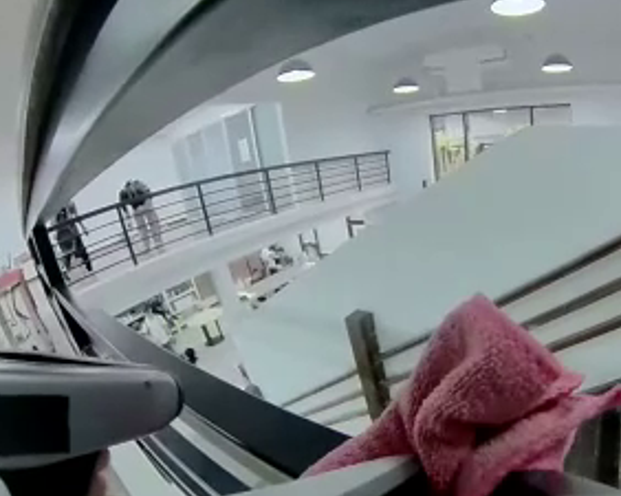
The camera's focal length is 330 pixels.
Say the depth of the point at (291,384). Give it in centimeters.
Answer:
309.6 cm
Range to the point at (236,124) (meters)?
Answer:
6.941 m
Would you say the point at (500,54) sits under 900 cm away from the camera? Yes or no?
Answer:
Yes
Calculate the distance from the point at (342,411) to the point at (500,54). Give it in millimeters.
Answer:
5370 mm
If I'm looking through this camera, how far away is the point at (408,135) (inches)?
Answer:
286.0 in
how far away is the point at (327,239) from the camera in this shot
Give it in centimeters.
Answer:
989.3 cm
